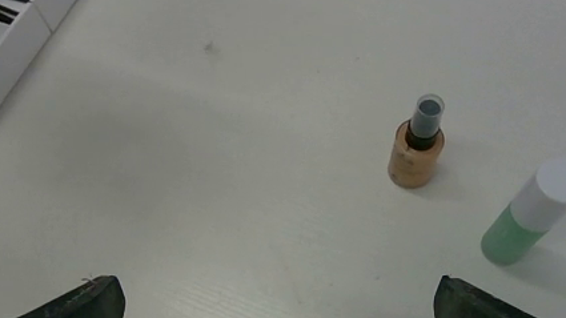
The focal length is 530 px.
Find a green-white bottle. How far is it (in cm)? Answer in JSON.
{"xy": [556, 186], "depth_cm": 30.1}
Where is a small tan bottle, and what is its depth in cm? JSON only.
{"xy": [420, 140], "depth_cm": 37.7}
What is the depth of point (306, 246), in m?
0.42
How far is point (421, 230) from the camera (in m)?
0.42
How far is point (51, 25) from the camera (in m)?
0.52
